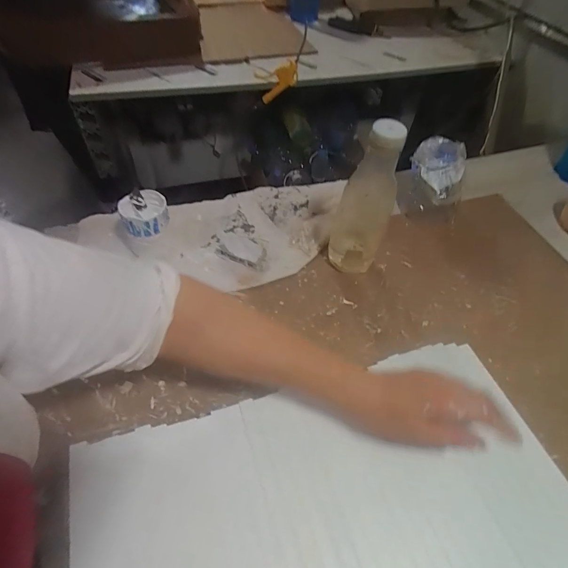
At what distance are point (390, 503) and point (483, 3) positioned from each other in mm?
1611

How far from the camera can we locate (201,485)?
0.357 m

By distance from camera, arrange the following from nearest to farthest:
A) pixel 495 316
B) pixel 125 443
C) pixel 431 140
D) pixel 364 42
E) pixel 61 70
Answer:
1. pixel 125 443
2. pixel 495 316
3. pixel 431 140
4. pixel 61 70
5. pixel 364 42

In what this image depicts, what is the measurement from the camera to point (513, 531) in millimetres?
328

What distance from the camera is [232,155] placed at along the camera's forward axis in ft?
5.099

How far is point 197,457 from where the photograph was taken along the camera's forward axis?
1.204ft

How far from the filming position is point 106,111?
1307mm

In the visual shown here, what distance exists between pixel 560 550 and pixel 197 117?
5.106ft

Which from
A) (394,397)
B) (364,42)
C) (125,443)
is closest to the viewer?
(394,397)

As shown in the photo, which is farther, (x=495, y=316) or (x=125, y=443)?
(x=495, y=316)

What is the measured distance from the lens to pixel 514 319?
535 mm

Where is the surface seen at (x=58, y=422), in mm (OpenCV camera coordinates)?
(-254, 157, 409)

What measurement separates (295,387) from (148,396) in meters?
0.192

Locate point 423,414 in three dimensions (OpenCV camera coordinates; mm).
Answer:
(123, 115, 319)

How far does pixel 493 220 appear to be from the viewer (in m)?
0.661

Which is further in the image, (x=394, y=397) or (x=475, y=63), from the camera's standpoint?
(x=475, y=63)

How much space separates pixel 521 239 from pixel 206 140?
1265 millimetres

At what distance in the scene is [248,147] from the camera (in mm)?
1496

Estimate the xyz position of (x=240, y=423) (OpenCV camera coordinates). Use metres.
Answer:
(-0.046, 0.147, 0.381)

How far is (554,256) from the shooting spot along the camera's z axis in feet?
2.023

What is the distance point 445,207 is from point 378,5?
119.2cm

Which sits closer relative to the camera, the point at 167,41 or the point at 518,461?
the point at 518,461

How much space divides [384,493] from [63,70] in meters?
1.407
